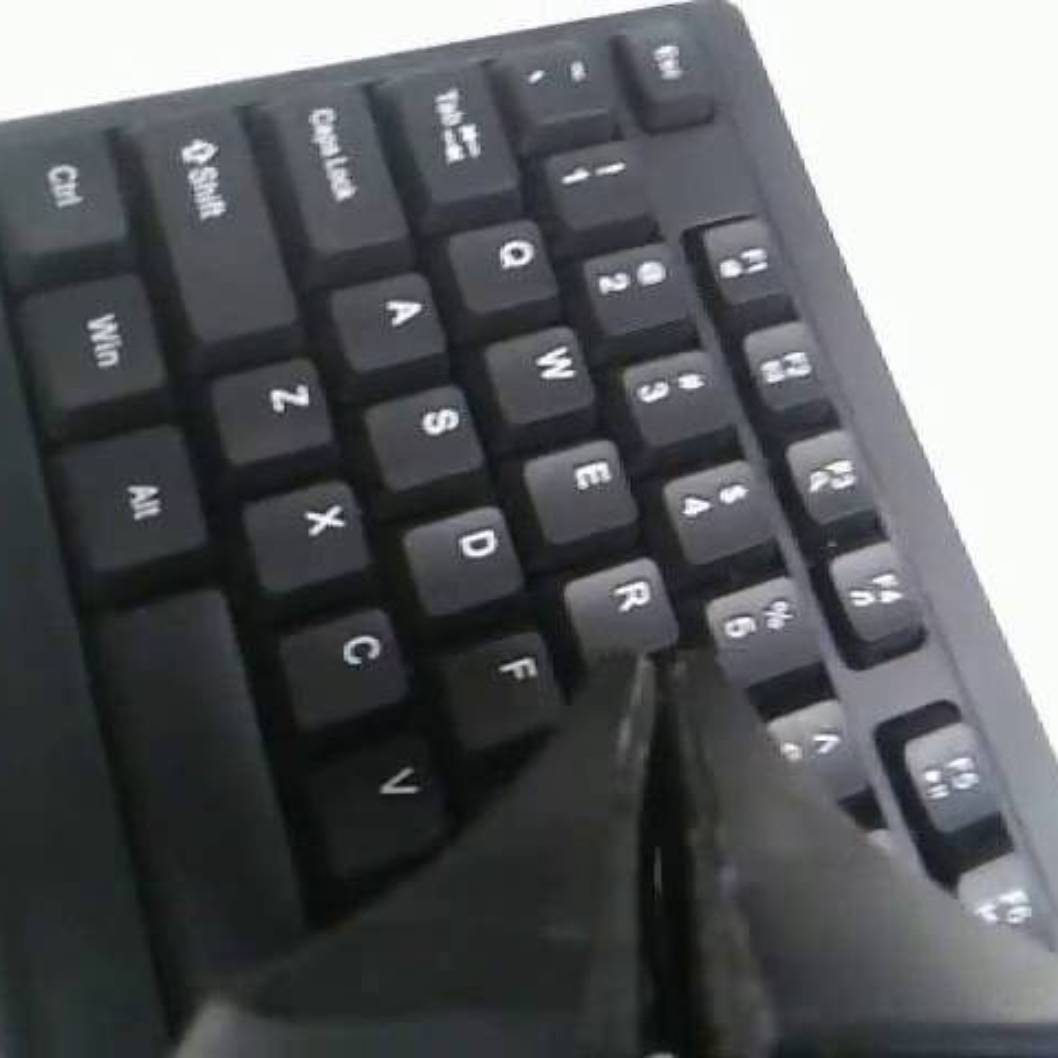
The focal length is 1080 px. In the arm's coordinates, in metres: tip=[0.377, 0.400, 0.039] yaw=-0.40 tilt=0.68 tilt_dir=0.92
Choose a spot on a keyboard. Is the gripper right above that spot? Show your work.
Keyboard: at (378, 422)
Going straight down, the gripper lands at: (607, 792)
Error right in the picture: about -0.034 m
Error up in the picture: about 0.050 m
Picture right, in the arm's axes = (cos(yaw), sin(yaw)) = (cos(-0.40), sin(-0.40)) = (0.921, -0.389)
Picture up, in the arm's axes = (-sin(yaw), cos(yaw)) = (0.389, 0.921)
Move = error right * picture right + error up * picture up = -0.034 * (0.921, -0.389) + 0.050 * (0.389, 0.921) = (-0.012, 0.059) m
Goal = tip + move = (0.377, 0.400) + (-0.012, 0.059) = (0.365, 0.459) m
Distance to move = sqrt((-0.012)^2 + 0.059^2) = 0.060 m
Lined up (within 0.02 m)? 0.060 >= 0.02, so no
